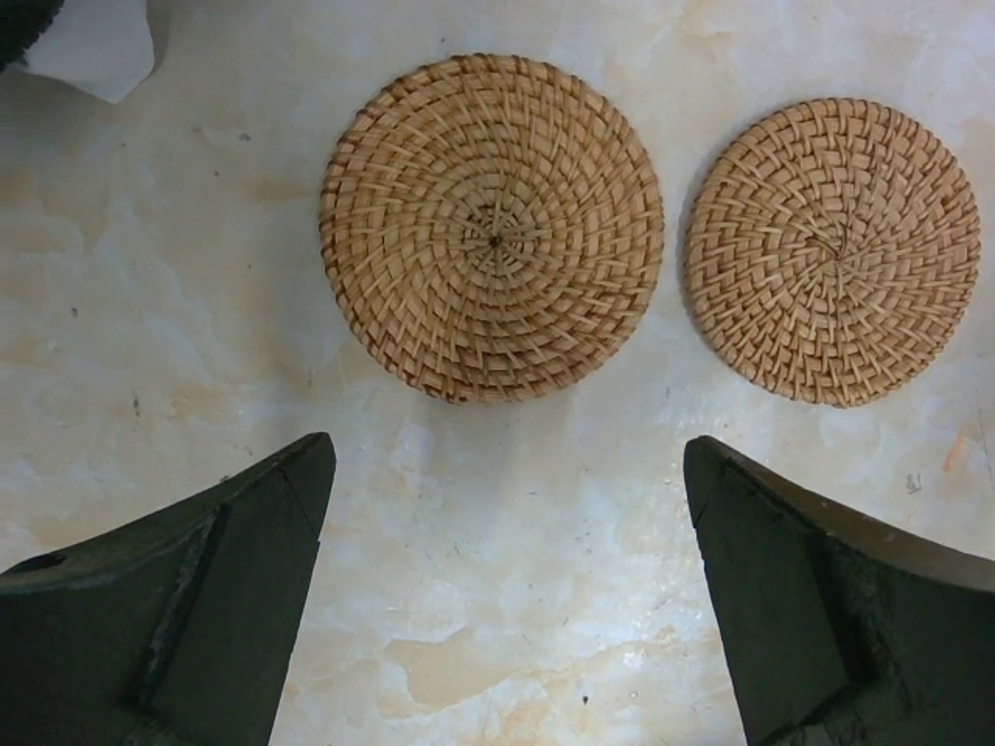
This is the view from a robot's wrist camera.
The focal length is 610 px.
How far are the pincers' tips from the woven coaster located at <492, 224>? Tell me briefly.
Estimated at 7.6 cm.
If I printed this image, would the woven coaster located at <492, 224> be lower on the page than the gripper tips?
No.
